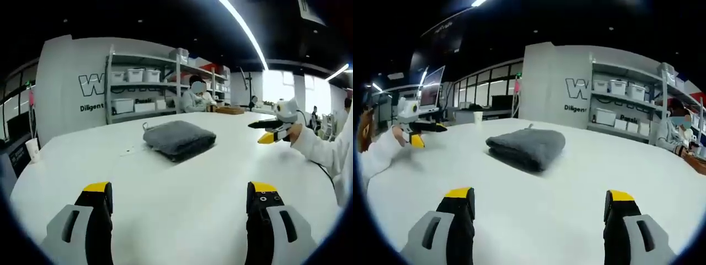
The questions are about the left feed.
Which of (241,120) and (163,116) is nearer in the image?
(241,120)

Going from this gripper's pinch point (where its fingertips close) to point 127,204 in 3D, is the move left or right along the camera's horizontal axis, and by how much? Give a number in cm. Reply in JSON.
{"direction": "left", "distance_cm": 7.6}

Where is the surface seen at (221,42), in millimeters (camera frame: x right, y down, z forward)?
(1356, -2820, 2707)

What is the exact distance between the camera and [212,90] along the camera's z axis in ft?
11.55

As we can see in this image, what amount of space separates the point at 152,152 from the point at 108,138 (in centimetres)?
29.0

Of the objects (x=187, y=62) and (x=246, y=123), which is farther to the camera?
(x=187, y=62)

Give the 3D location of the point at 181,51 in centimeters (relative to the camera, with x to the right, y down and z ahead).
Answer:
(8.1, -202.4, 241.6)

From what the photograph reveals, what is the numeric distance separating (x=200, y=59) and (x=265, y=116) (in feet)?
12.37

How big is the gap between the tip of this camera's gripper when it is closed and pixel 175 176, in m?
0.10

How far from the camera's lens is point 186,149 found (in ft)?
0.96

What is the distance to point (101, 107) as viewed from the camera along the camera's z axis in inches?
80.00

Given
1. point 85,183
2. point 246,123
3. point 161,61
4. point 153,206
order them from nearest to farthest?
point 153,206 → point 85,183 → point 246,123 → point 161,61

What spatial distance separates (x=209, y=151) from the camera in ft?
1.09

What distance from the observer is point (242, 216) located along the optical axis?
112 mm

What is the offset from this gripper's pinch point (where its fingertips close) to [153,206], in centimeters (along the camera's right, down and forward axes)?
(-3.3, 5.9, 2.1)

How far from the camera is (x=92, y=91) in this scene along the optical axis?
5.914 feet

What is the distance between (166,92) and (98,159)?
2.98 metres

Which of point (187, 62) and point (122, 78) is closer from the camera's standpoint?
point (122, 78)

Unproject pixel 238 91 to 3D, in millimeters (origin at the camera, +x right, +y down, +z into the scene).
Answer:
(3142, -2136, 5285)

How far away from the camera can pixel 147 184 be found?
0.20 m

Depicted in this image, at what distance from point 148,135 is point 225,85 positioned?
206.81 inches

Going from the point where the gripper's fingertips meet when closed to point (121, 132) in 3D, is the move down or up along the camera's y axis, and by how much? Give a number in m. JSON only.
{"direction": "up", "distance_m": 0.048}

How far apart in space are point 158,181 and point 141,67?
2.87 m

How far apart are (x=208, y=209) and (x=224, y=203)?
26 mm

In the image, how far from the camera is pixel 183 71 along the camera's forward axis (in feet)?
10.23

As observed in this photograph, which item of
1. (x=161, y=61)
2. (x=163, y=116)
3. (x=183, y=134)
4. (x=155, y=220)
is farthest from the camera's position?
(x=161, y=61)

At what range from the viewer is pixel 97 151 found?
32.8cm
